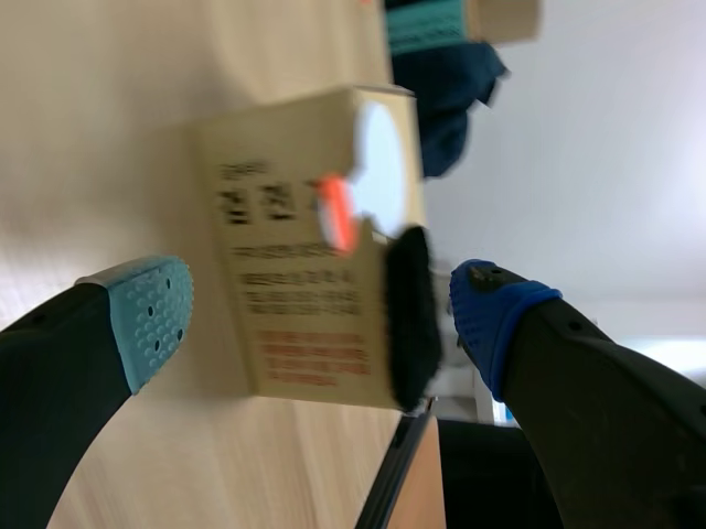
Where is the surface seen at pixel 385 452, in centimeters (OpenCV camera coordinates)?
(3.1, 23.3, 52.7)

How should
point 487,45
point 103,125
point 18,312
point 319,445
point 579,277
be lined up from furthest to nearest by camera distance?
point 579,277 → point 487,45 → point 319,445 → point 103,125 → point 18,312

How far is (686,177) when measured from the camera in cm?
146.1

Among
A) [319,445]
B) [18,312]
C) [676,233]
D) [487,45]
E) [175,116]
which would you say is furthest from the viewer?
[676,233]

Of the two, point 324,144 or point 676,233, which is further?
point 676,233

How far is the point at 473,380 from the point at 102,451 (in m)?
2.379

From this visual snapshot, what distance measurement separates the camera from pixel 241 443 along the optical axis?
0.891 ft

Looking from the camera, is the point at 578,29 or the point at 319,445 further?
the point at 578,29

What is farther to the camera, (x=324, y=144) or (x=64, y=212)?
(x=324, y=144)

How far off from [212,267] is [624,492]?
0.228 metres

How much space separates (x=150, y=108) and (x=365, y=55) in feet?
1.188

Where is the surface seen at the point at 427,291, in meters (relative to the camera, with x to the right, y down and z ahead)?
(0.041, 0.018, 0.261)

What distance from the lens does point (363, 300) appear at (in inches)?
9.10

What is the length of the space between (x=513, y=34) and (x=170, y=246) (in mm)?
650

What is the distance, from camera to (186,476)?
0.747 feet

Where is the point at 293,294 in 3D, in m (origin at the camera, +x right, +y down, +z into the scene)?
(-0.038, 0.019, 0.250)

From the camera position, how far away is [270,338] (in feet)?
0.876

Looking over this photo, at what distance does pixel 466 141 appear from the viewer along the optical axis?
0.785m

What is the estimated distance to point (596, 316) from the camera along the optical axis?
7.607ft

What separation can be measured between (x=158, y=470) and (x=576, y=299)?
8.151 feet

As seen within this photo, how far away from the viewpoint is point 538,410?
91mm

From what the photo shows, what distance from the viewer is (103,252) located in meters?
0.188

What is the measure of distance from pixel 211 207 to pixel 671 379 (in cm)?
23.5
